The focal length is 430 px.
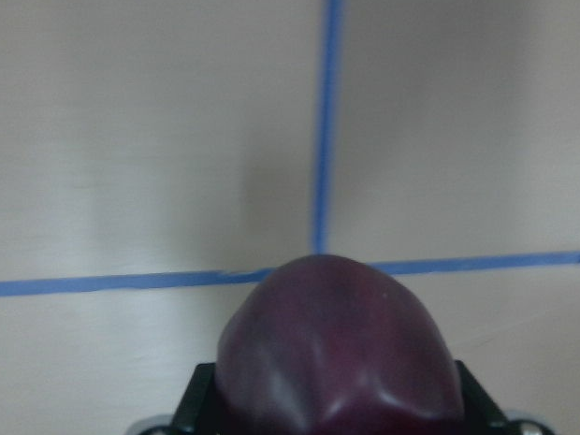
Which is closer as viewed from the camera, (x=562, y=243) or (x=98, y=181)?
(x=98, y=181)

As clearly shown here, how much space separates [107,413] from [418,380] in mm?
261

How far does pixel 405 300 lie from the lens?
0.14 m

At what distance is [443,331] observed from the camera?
0.32 meters

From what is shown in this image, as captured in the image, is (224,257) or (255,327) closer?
(255,327)

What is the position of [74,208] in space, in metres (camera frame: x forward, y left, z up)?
(0.266, 0.132, 0.006)

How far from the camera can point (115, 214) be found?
0.27 m

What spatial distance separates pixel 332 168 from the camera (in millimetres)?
278

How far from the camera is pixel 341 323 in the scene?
0.12 m

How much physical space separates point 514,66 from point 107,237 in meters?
0.28

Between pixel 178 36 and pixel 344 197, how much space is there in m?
0.14

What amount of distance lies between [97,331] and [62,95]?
0.15m

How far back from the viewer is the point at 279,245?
0.29 meters

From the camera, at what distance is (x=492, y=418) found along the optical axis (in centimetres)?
11.2

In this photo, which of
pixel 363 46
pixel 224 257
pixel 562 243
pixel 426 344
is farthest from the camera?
pixel 562 243

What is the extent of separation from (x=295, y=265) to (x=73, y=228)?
0.18 m

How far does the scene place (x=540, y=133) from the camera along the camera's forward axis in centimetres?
28.7

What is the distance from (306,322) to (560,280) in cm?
27.3

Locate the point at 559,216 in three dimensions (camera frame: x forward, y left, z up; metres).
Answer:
(0.304, -0.191, 0.001)

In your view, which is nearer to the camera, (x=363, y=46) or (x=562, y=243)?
(x=363, y=46)

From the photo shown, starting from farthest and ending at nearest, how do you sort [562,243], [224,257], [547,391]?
1. [547,391]
2. [562,243]
3. [224,257]

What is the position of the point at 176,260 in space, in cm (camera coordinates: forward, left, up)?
(28.1, 7.4, -2.8)

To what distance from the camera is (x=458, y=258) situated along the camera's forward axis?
0.30 m
